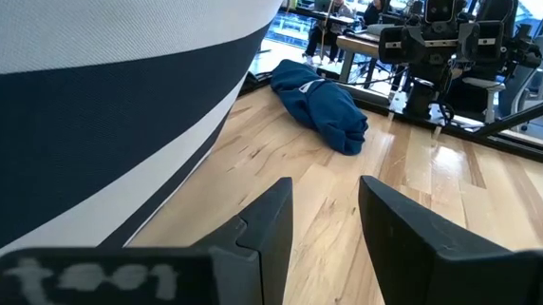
Q1. how far to strafe and how far to raise or lower to aim at the bin at [108, 76]
Measure in cm. No need to be exact. Format: JSON Count left and up as positive.
A1. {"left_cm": 7, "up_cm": 4}

